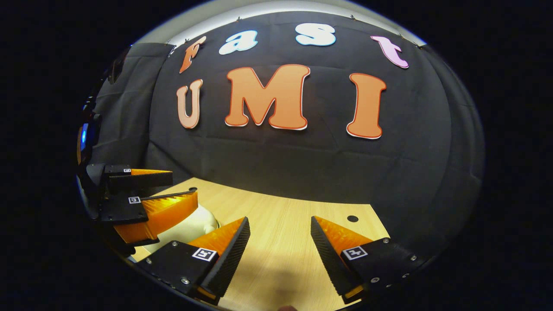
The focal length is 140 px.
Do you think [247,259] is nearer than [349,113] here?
Yes

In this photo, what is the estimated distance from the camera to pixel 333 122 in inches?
18.34

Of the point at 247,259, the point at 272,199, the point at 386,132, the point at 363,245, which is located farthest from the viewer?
the point at 272,199

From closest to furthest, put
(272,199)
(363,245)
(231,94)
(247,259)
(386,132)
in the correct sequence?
(363,245), (247,259), (386,132), (231,94), (272,199)

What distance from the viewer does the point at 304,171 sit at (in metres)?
0.573

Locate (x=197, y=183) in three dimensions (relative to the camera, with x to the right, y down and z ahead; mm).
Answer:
(-483, 161, 715)

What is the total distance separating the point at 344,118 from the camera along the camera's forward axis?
448mm

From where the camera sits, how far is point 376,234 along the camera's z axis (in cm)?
36.0

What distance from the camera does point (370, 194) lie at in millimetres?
530

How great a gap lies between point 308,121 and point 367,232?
0.543 m

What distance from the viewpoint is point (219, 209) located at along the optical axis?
0.518m

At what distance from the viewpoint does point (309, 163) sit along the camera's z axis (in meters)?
0.551

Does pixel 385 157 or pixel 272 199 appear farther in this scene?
pixel 272 199

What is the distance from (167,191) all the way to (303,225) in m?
0.718

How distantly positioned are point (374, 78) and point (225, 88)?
637 millimetres

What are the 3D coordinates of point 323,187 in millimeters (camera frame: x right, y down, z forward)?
(198, 141, 581)

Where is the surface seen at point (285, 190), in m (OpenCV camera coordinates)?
(0.033, 0.166, 0.636)

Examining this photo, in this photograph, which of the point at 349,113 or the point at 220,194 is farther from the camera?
the point at 220,194

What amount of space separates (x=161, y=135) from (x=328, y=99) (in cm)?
107.3

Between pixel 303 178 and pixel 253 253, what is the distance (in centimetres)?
39.3

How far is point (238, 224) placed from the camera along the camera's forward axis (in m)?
0.127

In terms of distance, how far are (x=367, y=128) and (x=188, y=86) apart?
924mm

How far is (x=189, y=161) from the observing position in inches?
29.21
